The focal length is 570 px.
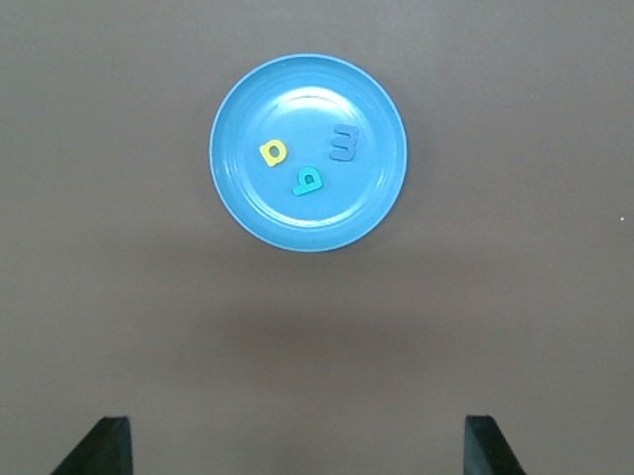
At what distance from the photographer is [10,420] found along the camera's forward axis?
0.660 m

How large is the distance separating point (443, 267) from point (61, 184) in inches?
16.34

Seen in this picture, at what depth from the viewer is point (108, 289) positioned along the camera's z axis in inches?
24.56

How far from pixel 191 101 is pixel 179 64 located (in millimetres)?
38

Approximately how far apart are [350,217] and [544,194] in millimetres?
206

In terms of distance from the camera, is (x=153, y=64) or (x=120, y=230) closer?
(x=153, y=64)

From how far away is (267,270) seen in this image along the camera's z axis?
24.12 inches

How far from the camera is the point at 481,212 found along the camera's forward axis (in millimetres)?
591

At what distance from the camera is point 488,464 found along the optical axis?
0.125m

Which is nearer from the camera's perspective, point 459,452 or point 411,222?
point 411,222

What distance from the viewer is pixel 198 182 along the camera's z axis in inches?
23.46

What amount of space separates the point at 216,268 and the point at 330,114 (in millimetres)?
205

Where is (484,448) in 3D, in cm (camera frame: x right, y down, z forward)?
(3.9, 4.9, 13.1)

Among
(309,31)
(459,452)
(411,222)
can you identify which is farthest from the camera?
(459,452)

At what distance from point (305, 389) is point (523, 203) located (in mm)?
314

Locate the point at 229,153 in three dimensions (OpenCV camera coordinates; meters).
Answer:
(-0.089, -0.086, 0.576)

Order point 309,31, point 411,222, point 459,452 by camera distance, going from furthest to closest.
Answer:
point 459,452 → point 411,222 → point 309,31

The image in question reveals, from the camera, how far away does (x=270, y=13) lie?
0.558 m

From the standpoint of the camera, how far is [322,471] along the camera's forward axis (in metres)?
0.659

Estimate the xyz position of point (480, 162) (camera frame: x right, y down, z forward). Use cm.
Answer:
(17.0, -7.8, 58.1)

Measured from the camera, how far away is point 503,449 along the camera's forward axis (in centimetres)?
13.0

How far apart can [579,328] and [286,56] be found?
16.81 inches

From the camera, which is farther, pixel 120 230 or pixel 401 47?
pixel 120 230
